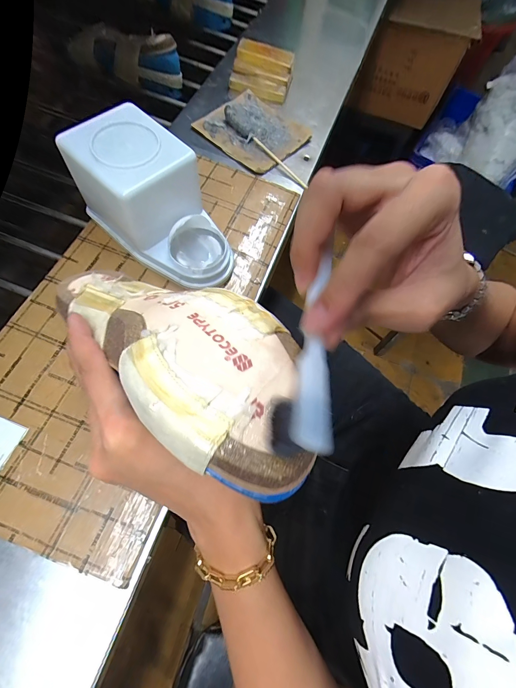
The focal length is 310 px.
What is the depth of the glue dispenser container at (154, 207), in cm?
34.1
